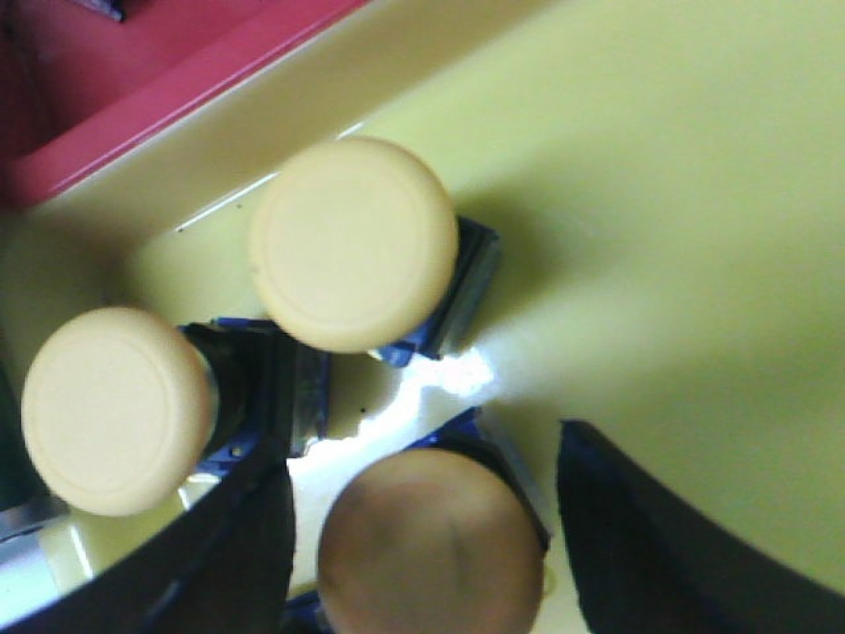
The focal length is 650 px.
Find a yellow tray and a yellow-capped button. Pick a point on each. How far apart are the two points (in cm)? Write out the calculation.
Yellow tray: pixel (647, 148), depth ≈ 17.7 cm
Yellow-capped button: pixel (353, 241), depth ≈ 11.1 cm
Offset in the image plane ≈ 7.9 cm
Depth offset = 17.7 - 11.1 = 6.6 cm
Straight-line distance = √(offset in the image plane² + depth offset²) = √(7.9² + 6.6²) = 10.3 cm
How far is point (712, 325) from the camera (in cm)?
17.1
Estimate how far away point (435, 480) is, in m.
0.104
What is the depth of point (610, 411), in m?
0.174
